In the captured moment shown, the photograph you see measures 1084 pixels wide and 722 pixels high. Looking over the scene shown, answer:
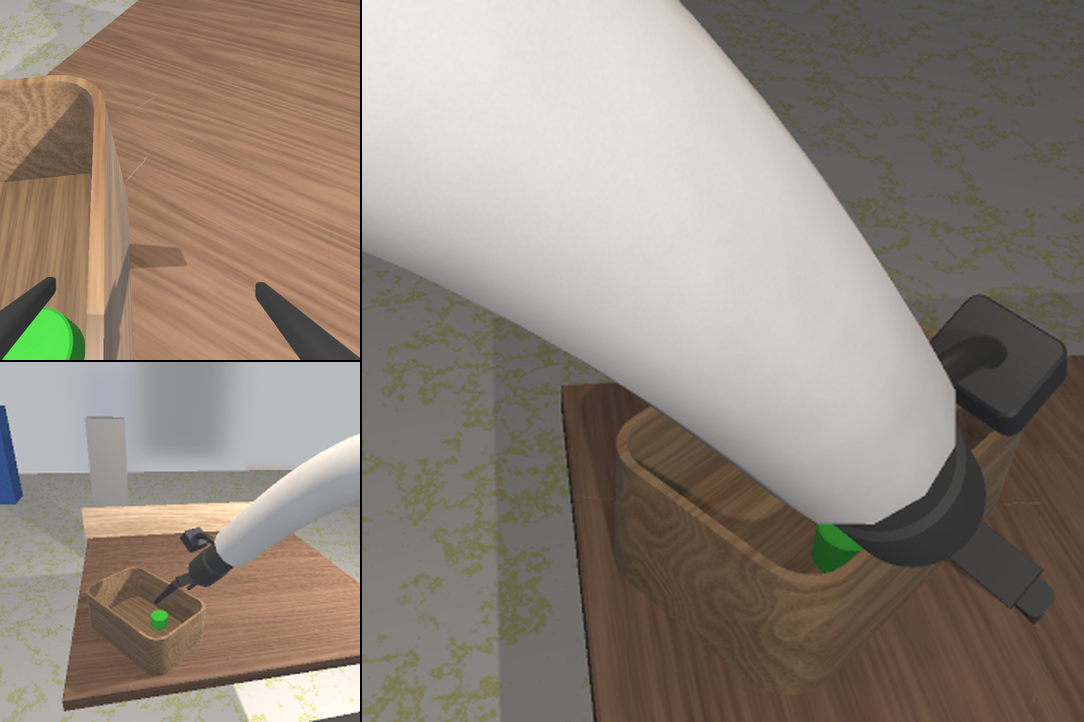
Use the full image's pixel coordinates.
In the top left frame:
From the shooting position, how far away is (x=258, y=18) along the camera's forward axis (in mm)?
388

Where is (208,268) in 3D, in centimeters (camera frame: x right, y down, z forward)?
(1.8, 5.8, 20.3)

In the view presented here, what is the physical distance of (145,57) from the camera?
34.3cm

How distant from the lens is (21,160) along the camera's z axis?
221 mm

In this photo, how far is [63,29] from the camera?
1.632m

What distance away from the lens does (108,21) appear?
5.508ft

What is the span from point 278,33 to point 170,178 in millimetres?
238

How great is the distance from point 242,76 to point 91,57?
0.547 ft

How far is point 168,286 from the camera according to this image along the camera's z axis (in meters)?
0.195

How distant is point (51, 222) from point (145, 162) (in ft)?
0.287

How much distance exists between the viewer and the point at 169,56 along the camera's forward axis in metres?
0.344

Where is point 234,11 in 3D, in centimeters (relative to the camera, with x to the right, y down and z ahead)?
(6.7, -20.8, 39.8)

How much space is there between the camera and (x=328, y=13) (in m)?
0.393
